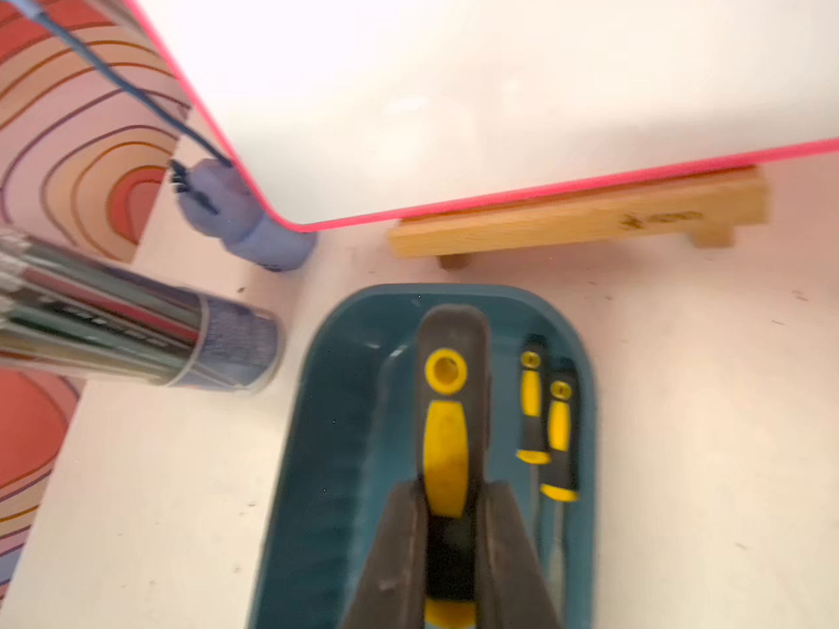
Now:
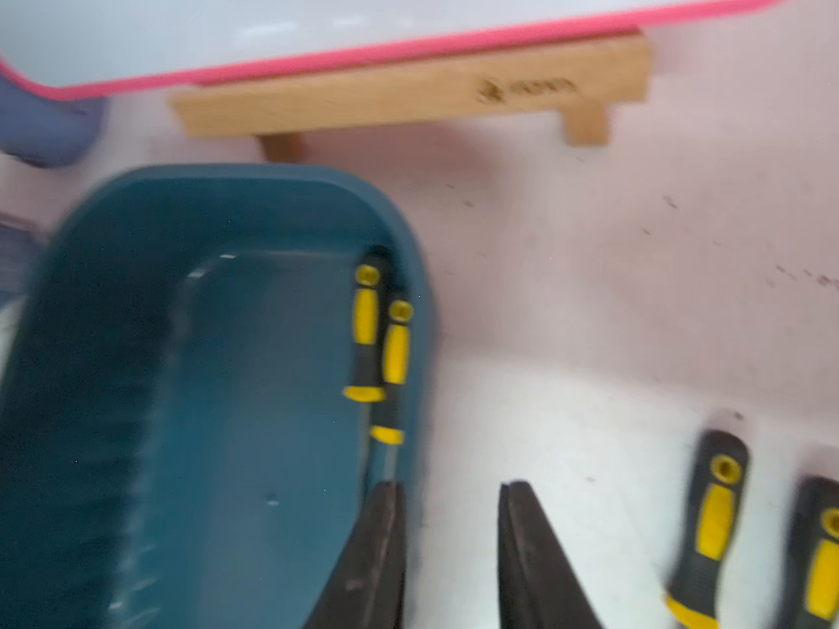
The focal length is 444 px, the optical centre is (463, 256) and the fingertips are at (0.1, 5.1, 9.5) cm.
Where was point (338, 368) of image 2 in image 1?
[510, 434]
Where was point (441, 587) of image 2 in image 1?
out of view
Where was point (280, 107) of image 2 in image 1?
[465, 237]
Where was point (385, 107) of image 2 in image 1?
[547, 235]
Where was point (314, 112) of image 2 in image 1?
[491, 239]
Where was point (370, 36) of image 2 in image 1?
[532, 181]
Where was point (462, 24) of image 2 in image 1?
[605, 170]
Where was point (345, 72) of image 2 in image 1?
[514, 209]
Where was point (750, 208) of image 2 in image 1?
out of view
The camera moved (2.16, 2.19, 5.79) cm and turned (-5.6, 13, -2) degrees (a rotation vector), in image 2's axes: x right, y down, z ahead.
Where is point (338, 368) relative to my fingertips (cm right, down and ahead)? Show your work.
Match in image 1: (510, 434)
Lens distortion: small
With the camera's turn undone = (510, 434) rotated by (5.6, -13, 2) degrees = (404, 385)
Disparity in x = 404 - 338 = 66 px
Pixels from centre = 404 - 463 = -59 px
Depth = (focal length * move right - pixels from centre * move ahead) / disparity = (444 * 2.16 - (-59) * 5.79) / 66 = (959.04 - (-341.61)) / 66 = 1300.65 / 66 = 19.7 cm
Right of the camera ≈ -5.5 cm
Down from the camera ≈ 4.6 cm
Offset = (right, down, depth) - fingertips = (-5.5, 4.6, 19.7) - (0.1, 5.1, 9.5) = (-5.6, -0.5, 10.2) cm
Between the fingers? no
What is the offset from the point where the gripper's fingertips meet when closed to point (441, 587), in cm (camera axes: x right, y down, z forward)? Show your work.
Match in image 1: out of view, so can't triangulate
Depth ≈ 17.6 cm
Right of the camera ≈ -0.8 cm
Down from the camera ≈ 12.3 cm
Offset = (right, down, depth) - fingertips = (-0.8, 12.3, 17.6) - (0.1, 5.1, 9.5) = (-0.9, 7.2, 8.1) cm
Between the fingers? no
